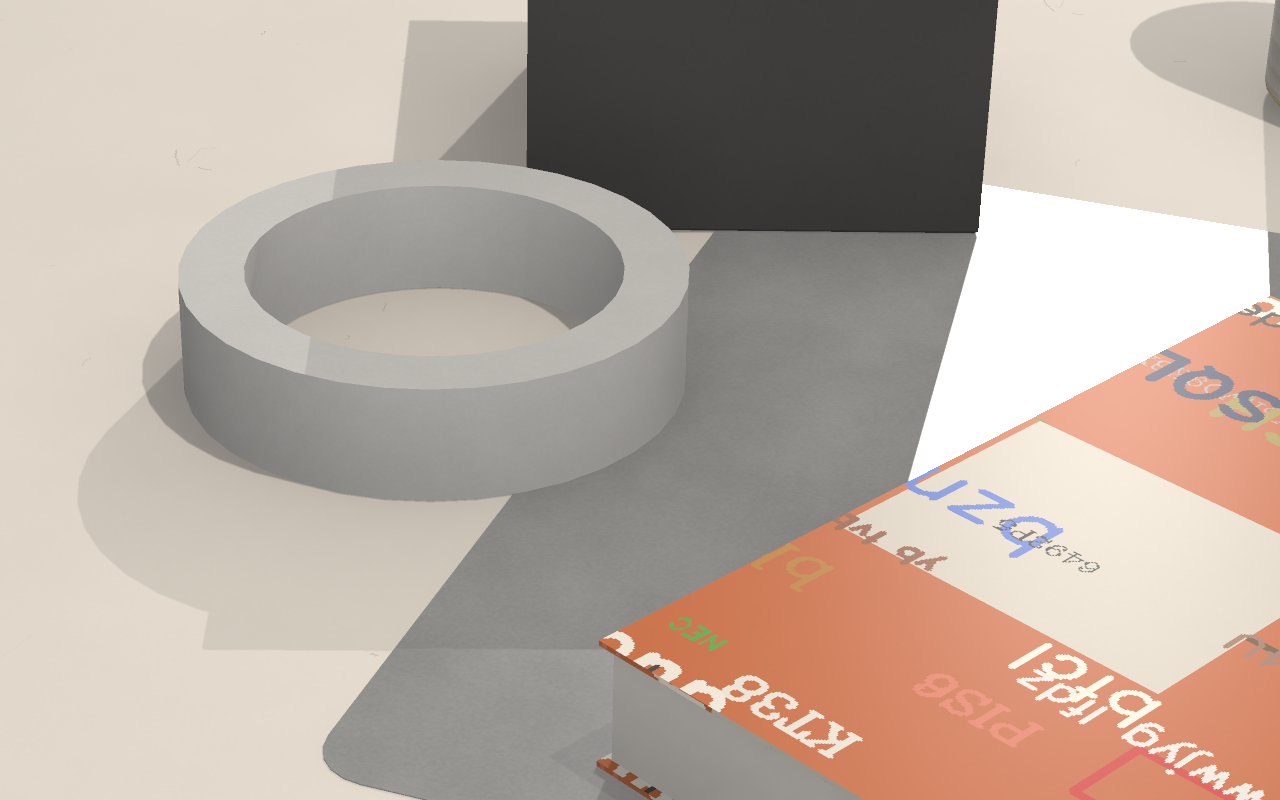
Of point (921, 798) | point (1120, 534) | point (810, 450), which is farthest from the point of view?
point (810, 450)

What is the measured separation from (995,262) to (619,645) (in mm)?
210

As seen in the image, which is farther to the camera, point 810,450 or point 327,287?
point 327,287

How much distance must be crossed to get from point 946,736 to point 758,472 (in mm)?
126

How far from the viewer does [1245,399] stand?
0.56 m

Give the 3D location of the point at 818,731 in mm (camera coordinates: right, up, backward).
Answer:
(28, -51, -464)

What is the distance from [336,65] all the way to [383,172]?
0.12m

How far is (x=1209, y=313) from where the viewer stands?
2.114 feet

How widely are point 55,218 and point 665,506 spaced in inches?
7.12

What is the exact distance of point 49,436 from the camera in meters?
0.59

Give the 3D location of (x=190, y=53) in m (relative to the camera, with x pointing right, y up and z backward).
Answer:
(-0.113, 0.087, -0.757)

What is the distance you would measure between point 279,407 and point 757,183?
0.479 feet

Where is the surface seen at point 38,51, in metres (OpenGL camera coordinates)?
(-0.151, 0.088, -0.756)

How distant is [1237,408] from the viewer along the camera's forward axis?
0.56m

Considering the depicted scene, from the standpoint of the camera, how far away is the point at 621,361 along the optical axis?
1.882ft

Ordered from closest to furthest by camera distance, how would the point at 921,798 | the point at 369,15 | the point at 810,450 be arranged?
1. the point at 921,798
2. the point at 810,450
3. the point at 369,15

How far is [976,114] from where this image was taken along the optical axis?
2.169 feet

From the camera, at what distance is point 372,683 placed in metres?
0.52

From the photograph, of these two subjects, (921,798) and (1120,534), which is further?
(1120,534)

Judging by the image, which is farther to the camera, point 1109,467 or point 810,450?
point 810,450

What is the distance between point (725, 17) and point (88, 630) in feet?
0.68

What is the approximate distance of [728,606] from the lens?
49.4cm

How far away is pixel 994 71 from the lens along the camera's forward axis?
759mm
